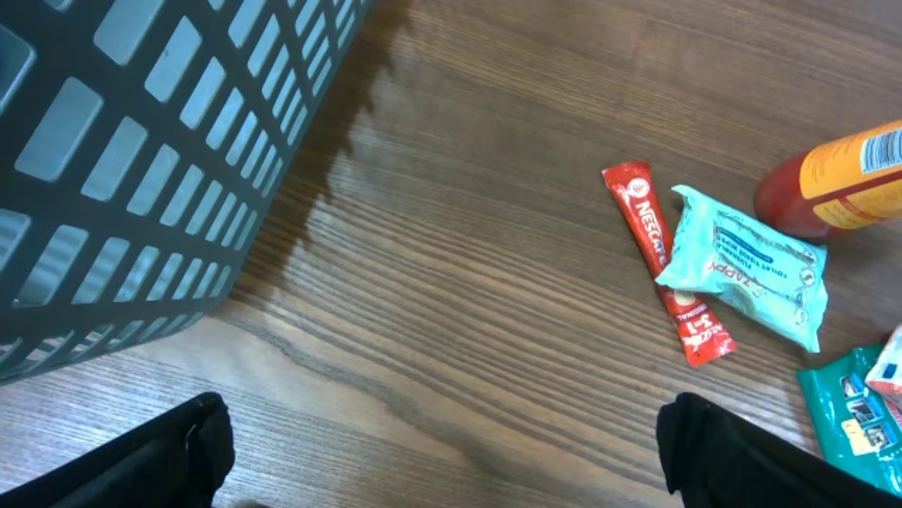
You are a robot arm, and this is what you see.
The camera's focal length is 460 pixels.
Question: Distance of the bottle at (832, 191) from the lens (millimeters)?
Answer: It's about 284 mm away.

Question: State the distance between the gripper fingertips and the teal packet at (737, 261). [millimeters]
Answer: Approximately 283 mm.

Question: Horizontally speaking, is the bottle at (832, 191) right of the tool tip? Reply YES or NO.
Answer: YES

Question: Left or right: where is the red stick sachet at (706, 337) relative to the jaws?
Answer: Looks like right.

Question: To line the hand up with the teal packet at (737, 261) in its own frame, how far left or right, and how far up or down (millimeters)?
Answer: The gripper should go 190 mm right and 65 mm down.

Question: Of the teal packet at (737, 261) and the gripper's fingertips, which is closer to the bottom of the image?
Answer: The gripper's fingertips are nearer the bottom of the image than the teal packet at (737, 261).

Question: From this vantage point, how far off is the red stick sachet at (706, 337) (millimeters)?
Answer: The depth is 317 mm.

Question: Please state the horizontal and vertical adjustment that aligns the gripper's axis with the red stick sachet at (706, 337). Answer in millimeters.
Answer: It's 177 mm right and 119 mm down.

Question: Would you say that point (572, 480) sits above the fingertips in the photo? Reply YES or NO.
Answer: NO.

